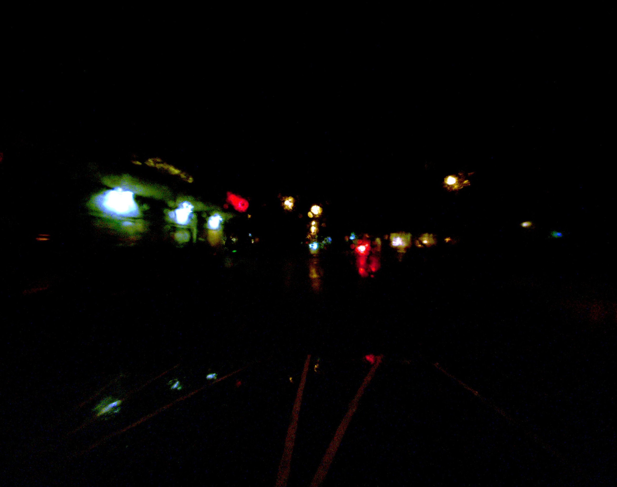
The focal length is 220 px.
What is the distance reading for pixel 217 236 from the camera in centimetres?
1658

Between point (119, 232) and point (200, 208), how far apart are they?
14.1 ft

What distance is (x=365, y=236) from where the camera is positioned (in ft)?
124

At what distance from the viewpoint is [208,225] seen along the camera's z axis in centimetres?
1511

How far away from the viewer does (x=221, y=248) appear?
1722 centimetres

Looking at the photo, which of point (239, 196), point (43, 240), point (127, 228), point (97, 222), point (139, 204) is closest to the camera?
point (43, 240)

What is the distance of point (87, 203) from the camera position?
23.0 ft

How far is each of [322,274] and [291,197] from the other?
3724cm

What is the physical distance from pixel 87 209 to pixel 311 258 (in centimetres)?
1681

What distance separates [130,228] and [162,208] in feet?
7.15

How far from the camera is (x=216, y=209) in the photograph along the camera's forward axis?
12552 mm

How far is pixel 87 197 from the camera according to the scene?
274 inches

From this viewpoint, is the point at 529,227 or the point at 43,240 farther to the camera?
the point at 529,227

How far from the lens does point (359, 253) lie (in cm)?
2581

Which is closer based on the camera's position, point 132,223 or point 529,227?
point 132,223

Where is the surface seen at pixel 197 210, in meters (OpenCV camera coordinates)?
(-6.52, -2.03, 12.59)

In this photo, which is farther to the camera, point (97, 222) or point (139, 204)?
point (139, 204)

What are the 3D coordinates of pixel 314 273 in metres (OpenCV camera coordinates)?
(0.25, 1.47, 11.74)

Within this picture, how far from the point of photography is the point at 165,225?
35.1ft

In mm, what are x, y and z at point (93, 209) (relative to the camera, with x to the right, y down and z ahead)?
(-7152, -1199, 7172)

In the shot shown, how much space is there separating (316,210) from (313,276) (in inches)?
1574

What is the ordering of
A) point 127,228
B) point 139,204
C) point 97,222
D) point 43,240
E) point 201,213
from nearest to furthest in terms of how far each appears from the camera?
point 43,240 < point 97,222 < point 127,228 < point 139,204 < point 201,213

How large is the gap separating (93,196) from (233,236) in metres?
47.6
